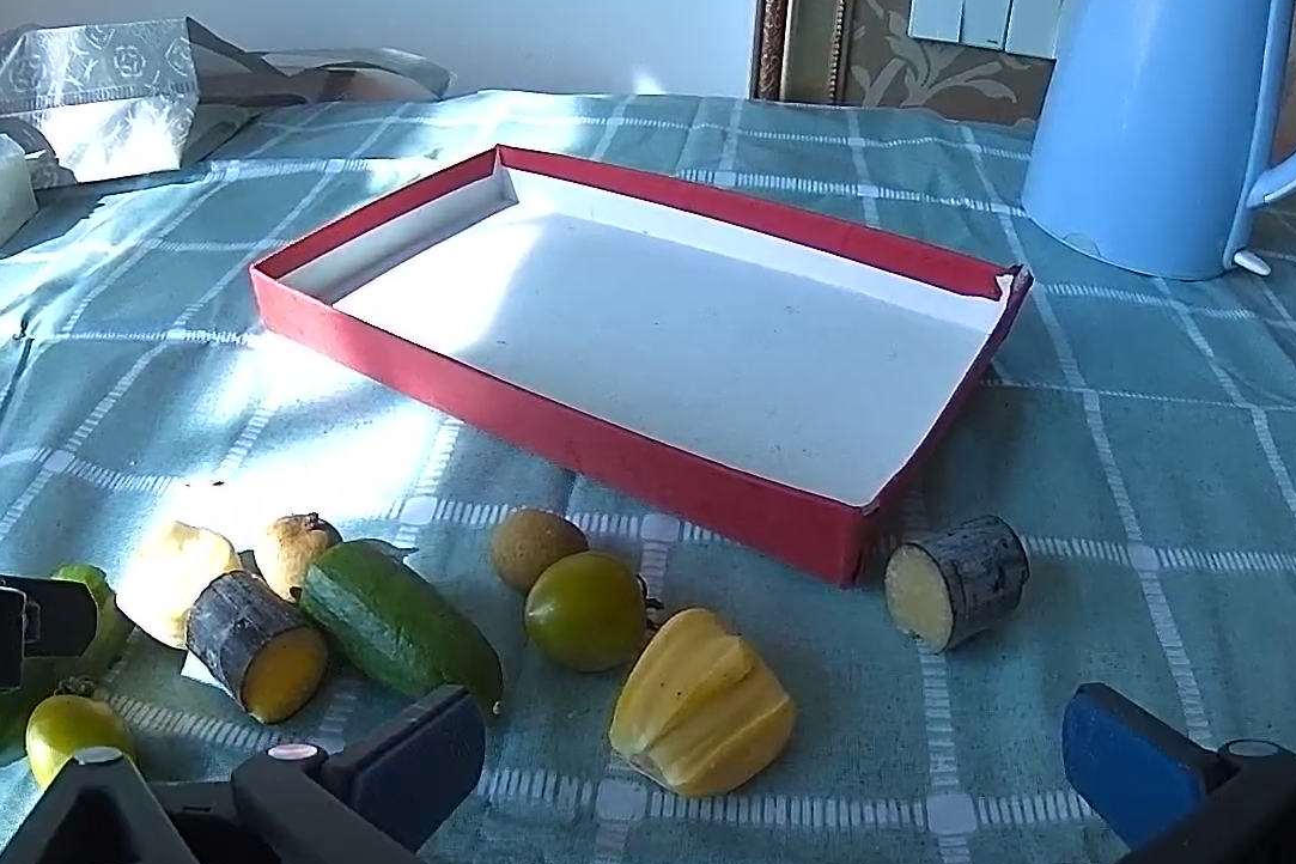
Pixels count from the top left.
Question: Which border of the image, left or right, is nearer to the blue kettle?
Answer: Right.

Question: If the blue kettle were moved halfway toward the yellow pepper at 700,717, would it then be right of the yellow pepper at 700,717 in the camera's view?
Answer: Yes.

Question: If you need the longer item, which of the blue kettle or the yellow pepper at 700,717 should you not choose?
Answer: The yellow pepper.

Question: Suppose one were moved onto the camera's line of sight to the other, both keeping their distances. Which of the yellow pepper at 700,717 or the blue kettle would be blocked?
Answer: The blue kettle.

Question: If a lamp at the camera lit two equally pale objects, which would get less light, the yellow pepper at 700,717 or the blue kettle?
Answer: The blue kettle.

